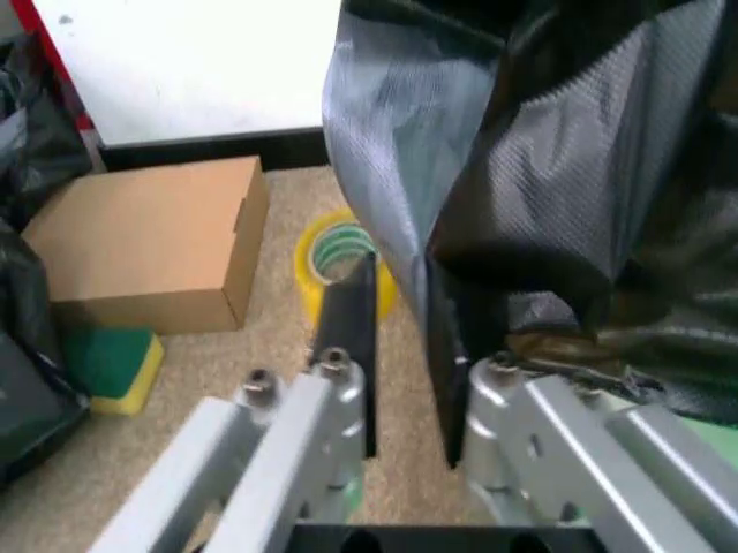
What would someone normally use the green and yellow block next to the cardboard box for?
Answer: Scrubbing and cleaning surfaces
ok so point column 107, row 469 and point column 246, row 272, which one is further away from the camera in this shot
Answer: point column 246, row 272
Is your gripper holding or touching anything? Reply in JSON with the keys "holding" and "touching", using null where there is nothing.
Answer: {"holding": null, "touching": "shiny black plastic-like sheet"}
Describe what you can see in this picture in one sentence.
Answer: An open gripper is over a beige, carpet-like floor with a cardboard box, a green and yellow sponge, a roll of yellowish tape, and shiny black plastic-like material on both sides.
Q: distance between the tape roll seen at column 337, row 256 and point column 107, row 469 in cm?
Answer: 28.8 cm
Where along the depth axis is the tape roll seen at column 337, row 256, counting from the camera in cm?
Answer: 46.9 cm
